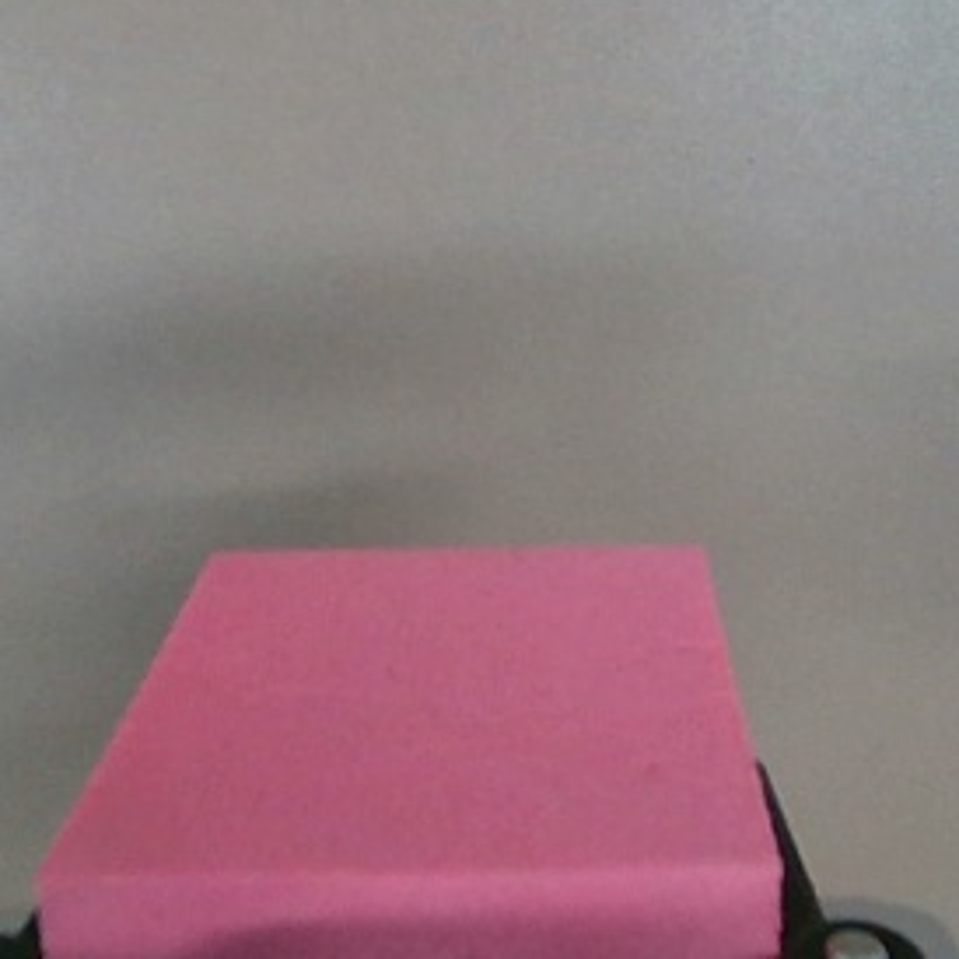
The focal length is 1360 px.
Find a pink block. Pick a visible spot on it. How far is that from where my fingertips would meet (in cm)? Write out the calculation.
Where the fingertips would meet: pixel (451, 813), depth ≈ 16.4 cm
Pink block: pixel (411, 876), depth ≈ 10.5 cm
Forward = object depth − fingertip depth = 10.5 − 16.4 = -5.9 cm
Right of the fingertips ≈ 0.1 cm
Down from the fingertips ≈ -1.6 cm
Total distance = √(forward² + right² + down²) = √((-5.9)² + 0.1² + (-1.6)²) = 6.1 cm
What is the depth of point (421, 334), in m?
0.313
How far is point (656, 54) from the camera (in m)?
0.301
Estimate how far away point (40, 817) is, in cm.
33.3
